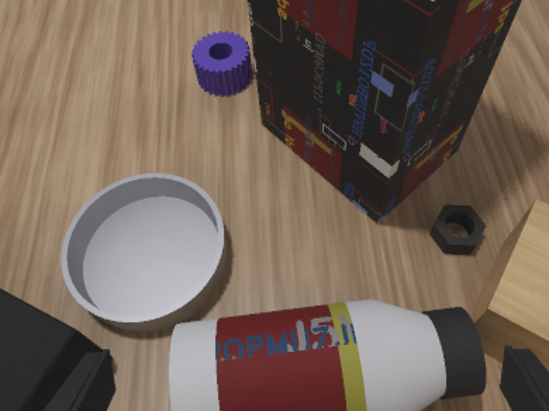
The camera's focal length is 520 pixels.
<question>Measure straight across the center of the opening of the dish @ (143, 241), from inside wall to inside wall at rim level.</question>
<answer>0.063 meters.</answer>
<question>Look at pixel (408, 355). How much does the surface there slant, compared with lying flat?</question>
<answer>25 degrees.</answer>
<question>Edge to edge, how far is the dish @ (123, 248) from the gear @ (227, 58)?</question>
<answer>0.063 meters.</answer>
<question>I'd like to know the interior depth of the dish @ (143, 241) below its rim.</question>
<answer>0.015 meters.</answer>
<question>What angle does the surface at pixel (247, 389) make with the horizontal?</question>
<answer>20 degrees.</answer>
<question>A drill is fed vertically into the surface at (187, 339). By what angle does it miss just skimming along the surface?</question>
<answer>59 degrees.</answer>
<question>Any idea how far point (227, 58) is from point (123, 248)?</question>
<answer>0.110 meters.</answer>
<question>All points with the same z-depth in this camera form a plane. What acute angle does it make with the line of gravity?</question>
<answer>61 degrees.</answer>
